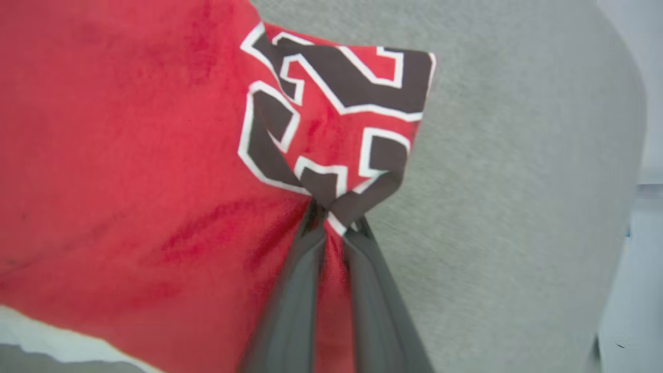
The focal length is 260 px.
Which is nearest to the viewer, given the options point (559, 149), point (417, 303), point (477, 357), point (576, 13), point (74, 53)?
point (74, 53)

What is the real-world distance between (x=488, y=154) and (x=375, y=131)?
131 millimetres

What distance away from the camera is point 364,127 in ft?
0.28

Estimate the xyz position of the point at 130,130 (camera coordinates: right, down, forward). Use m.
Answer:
(-0.075, -0.020, 0.093)

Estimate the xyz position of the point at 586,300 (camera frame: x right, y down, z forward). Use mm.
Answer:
(237, 108, 220)

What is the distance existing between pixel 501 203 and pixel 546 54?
13.5 centimetres

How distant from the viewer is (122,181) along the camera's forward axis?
9.2cm

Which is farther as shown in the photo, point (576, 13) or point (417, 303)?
point (576, 13)

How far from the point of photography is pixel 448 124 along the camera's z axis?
161 millimetres

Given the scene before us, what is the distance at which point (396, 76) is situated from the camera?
9.5cm

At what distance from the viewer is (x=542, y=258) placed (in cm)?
19.5

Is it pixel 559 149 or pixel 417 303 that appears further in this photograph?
pixel 559 149

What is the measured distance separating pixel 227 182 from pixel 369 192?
5.8cm

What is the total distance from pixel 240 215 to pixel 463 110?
0.15m

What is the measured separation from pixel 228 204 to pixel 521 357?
0.25 metres

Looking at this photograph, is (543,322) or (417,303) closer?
(417,303)

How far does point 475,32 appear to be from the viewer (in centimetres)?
17.1

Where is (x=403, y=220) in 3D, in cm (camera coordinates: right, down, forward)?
(4.4, 2.2, 15.2)

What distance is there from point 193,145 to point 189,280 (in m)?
0.05

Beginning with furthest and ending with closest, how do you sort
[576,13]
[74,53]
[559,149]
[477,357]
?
[576,13]
[559,149]
[477,357]
[74,53]

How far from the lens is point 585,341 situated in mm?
224

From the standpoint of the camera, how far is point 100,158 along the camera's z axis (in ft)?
0.29

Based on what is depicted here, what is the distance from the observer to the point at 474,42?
0.17m
